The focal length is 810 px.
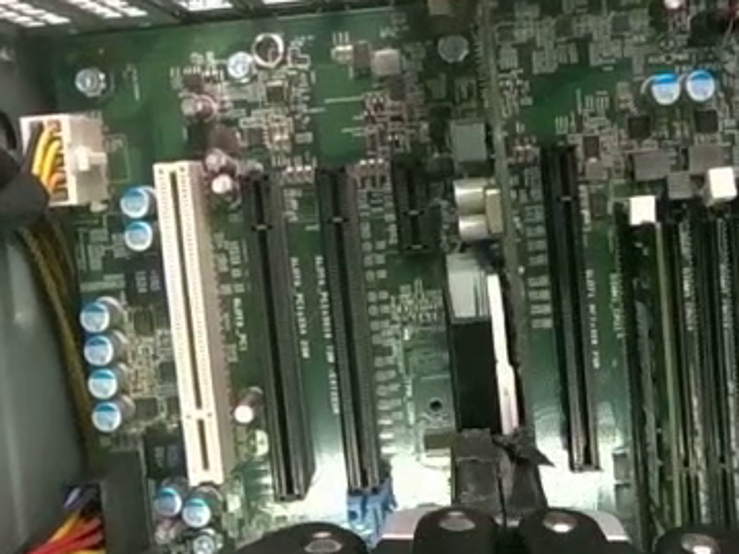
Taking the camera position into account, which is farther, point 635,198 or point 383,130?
point 383,130

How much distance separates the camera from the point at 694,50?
0.21 meters

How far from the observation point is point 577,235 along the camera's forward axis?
0.22m

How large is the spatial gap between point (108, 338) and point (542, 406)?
120 mm

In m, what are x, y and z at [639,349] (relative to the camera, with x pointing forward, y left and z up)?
(0.222, -0.075, -0.020)

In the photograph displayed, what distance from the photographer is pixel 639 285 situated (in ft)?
0.72

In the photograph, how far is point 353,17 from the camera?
0.723ft

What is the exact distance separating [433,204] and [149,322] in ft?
0.28

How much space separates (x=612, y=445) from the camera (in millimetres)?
226

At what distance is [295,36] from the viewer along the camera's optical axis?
0.729 ft

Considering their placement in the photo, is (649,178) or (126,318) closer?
(649,178)

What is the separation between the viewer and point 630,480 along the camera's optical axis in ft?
0.74

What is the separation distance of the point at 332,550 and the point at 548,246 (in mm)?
135

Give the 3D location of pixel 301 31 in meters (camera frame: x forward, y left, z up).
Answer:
(0.222, 0.019, 0.068)

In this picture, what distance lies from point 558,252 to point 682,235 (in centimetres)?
3.4

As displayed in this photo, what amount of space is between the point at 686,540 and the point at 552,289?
0.12 m

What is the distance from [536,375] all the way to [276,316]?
0.07 m

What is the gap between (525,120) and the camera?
218 mm

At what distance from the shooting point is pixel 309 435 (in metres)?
0.23

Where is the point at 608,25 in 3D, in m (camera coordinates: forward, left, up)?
(0.213, -0.066, 0.069)
